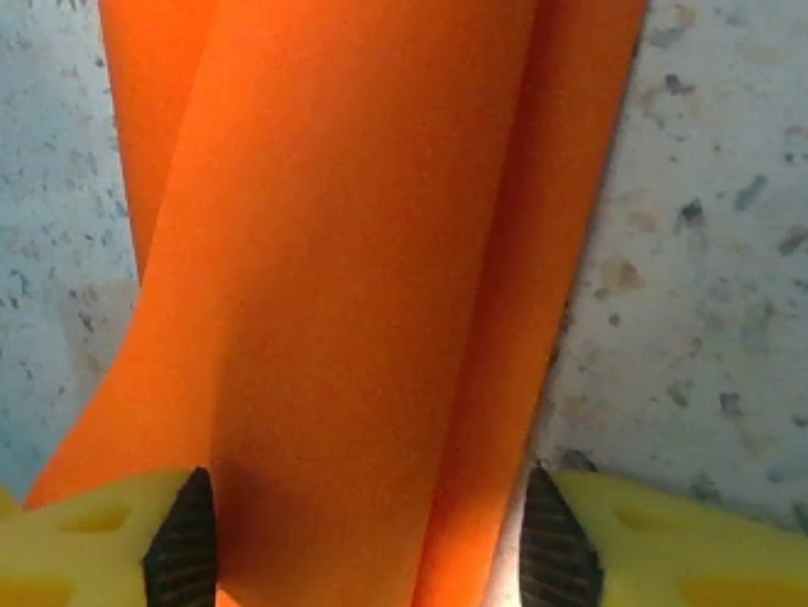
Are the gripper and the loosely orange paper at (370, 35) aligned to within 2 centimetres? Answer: Nope.
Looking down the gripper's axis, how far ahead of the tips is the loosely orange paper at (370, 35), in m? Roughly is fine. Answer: Approx. 0.01 metres.
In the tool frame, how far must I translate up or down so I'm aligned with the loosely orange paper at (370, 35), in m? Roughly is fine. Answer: 0.05 metres up.
